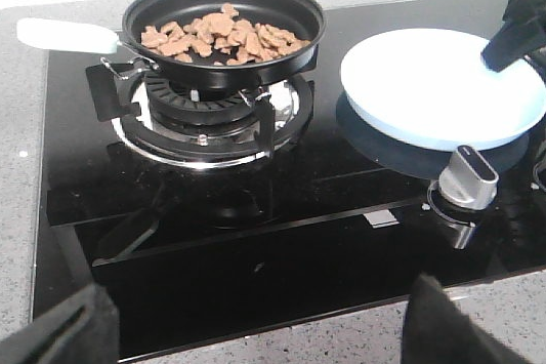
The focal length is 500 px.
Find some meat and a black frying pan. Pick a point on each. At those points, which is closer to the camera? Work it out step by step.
Meat: at (222, 34), depth ≈ 41.1 cm
Black frying pan: at (165, 15), depth ≈ 45.3 cm
Compare the depths: 41.1 < 45.3
Closer: meat
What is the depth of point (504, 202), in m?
0.39
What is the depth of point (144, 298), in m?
0.33
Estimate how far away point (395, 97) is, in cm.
48.3
